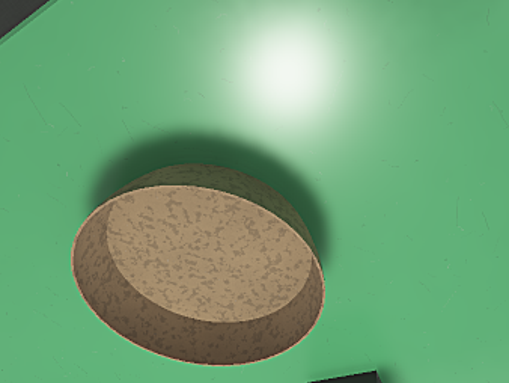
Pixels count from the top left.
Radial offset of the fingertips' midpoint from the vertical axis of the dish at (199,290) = 9.1 cm
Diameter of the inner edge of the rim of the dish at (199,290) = 13.4 cm
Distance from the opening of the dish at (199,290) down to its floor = 2.9 cm
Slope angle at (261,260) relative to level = 0 degrees
